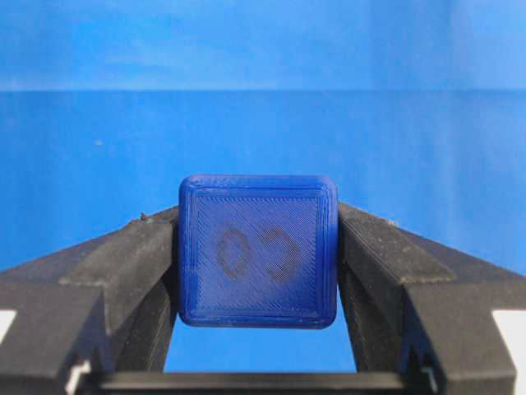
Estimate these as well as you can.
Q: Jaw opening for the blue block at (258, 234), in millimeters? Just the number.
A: 41
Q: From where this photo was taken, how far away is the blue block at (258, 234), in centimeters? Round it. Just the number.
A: 14
